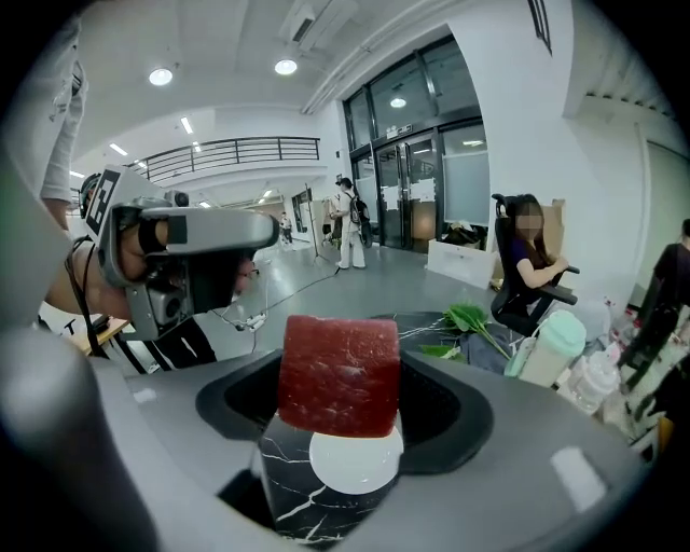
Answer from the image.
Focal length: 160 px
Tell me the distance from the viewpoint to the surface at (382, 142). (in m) Approx. 3.231m
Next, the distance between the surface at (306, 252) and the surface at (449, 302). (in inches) Approx. 161.0in
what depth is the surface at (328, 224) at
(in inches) Approx. 202.7in
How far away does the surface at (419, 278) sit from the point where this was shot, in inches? Approx. 95.7in
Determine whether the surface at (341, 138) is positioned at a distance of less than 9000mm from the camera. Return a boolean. True
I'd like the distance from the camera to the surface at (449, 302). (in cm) Approx. 175.9cm
